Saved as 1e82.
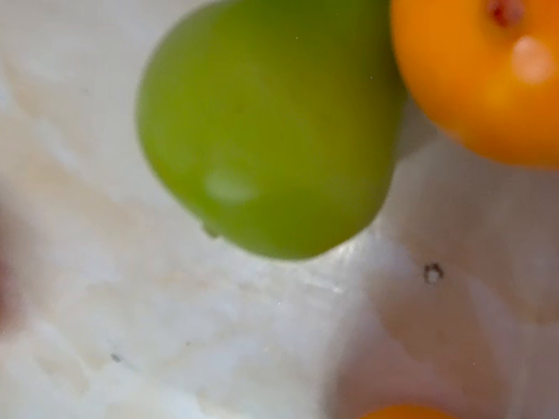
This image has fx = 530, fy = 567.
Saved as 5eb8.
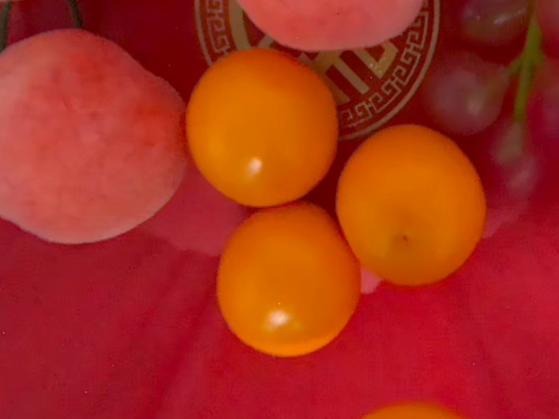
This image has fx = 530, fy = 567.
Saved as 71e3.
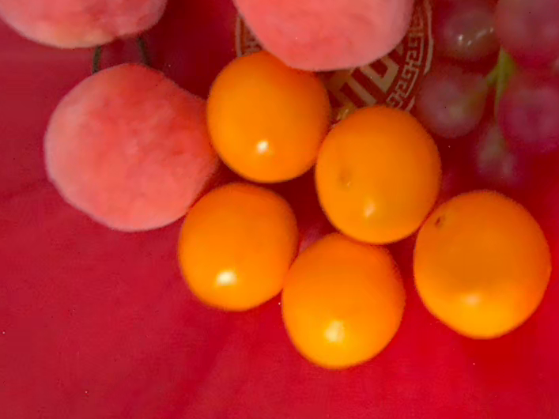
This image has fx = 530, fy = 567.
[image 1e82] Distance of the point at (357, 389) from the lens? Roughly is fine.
Its depth is about 10 cm.
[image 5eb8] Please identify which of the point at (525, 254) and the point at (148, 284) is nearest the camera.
The point at (525, 254) sits closer.
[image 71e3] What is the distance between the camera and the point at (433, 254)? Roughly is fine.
Approximately 12 cm.
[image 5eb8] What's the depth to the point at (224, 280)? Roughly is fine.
About 12 cm from the camera.
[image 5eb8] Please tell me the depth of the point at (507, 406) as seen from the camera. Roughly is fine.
11 cm from the camera.
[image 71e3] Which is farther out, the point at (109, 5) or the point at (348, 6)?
That would be the point at (109, 5).
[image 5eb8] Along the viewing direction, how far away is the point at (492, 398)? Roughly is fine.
I'd say 11 cm.
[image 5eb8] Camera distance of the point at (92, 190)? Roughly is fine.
The depth is 11 cm.
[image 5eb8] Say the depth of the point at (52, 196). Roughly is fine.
Depth: 12 cm.
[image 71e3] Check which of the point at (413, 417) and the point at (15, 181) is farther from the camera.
I think the point at (15, 181).
